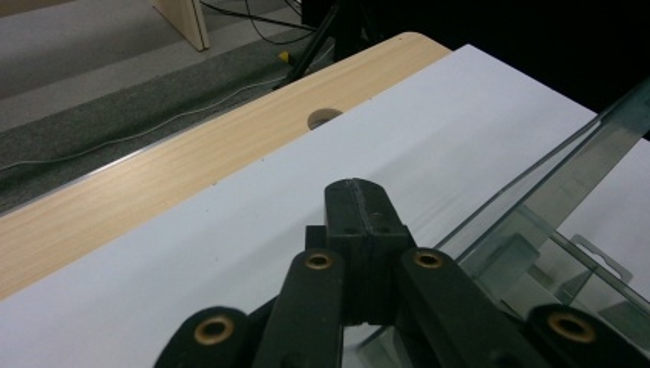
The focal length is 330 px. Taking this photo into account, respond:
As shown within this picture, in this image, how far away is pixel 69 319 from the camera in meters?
0.229

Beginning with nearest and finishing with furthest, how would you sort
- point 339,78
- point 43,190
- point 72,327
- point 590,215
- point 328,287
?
1. point 328,287
2. point 72,327
3. point 590,215
4. point 339,78
5. point 43,190

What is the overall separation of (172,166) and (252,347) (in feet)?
1.048

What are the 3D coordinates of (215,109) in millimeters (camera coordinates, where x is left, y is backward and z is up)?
(439, -1330, 299)

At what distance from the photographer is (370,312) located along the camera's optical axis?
0.275 ft

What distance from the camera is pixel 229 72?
57.41 inches

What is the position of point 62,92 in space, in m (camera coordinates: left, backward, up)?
(1.061, -1.330, 0.370)

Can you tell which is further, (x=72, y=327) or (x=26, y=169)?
(x=26, y=169)

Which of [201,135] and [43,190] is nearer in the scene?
[201,135]

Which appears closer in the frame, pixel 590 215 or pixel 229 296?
pixel 229 296

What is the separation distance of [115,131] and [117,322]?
122.7 cm

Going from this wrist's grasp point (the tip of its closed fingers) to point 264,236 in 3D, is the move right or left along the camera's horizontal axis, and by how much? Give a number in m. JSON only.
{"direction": "left", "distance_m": 0.060}

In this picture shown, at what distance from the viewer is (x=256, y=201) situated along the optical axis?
29.4 cm

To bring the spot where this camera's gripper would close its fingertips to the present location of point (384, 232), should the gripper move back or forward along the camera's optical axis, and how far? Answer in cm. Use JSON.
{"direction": "back", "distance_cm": 3.1}

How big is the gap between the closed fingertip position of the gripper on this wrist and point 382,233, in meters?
0.034

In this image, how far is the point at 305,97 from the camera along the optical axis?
1.355 feet

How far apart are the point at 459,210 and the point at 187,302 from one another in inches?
9.31

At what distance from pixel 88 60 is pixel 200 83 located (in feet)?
1.749

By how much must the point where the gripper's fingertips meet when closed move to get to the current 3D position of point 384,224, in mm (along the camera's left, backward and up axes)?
(-5, 29, -3)

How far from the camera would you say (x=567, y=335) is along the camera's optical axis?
55mm

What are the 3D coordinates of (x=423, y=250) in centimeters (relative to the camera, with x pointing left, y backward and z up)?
(-2.3, -7.6, -1.5)

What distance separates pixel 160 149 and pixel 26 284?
160 millimetres

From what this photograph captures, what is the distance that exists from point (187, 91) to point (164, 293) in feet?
4.302

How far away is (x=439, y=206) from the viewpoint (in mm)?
302

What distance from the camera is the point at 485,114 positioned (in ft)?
1.246

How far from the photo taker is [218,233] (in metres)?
0.274

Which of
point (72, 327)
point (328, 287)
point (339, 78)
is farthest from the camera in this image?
point (339, 78)
